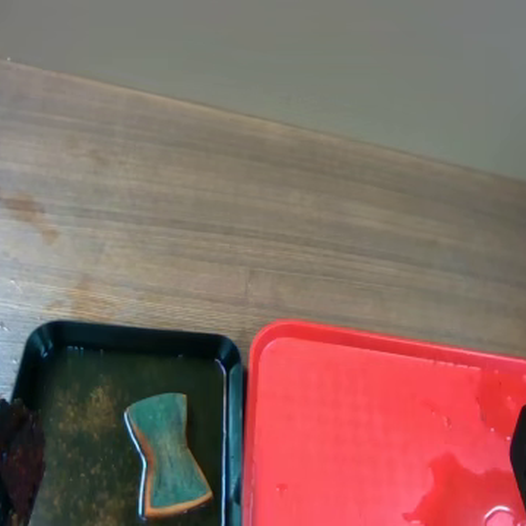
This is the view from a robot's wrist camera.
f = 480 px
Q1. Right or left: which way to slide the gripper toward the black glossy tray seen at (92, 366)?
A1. left

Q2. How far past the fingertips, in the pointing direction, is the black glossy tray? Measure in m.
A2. approximately 0.278 m

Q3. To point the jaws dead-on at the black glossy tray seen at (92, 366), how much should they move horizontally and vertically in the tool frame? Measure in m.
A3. 0.169 m left, then 0.203 m down

